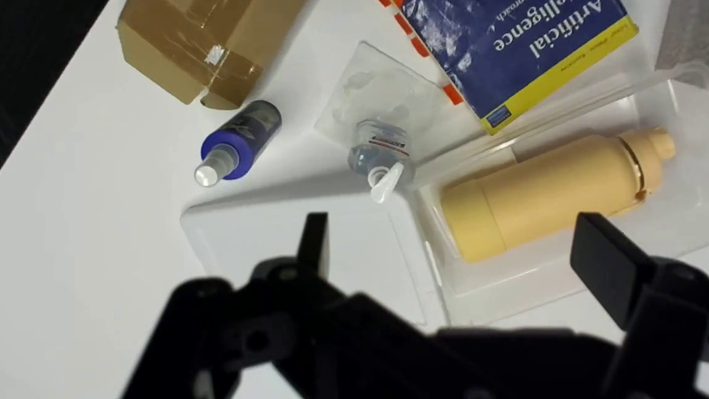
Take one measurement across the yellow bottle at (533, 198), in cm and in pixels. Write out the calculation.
Real span ≈ 27.3 cm
Edge pixels: (446, 229), (673, 149)
Span in the image = √((673 − 446)² + (229 − 149)²) = 241 px
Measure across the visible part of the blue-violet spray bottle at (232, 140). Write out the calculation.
Real span ≈ 4.7 cm
Edge pixels: (222, 126), (252, 165)
Span in the image = √((252 − 222)² + (165 − 126)²) = 49 px
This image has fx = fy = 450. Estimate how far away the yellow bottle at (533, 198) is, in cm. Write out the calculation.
Depth = focal length × real span / span in the image = 450 × 27.3 / 241 = 51.0 cm
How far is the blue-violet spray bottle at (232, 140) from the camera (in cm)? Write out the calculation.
Depth = focal length × real span / span in the image = 450 × 4.7 / 49 = 43.2 cm
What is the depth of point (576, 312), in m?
0.65
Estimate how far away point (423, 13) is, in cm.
47.6
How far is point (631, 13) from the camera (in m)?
0.50
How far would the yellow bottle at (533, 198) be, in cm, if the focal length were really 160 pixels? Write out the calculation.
Depth = focal length × real span / span in the image = 160 × 27.3 / 241 = 18.1 cm
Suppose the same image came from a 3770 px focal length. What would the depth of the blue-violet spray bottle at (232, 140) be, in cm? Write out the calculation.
Depth = focal length × real span / span in the image = 3770 × 4.7 / 49 = 361.6 cm
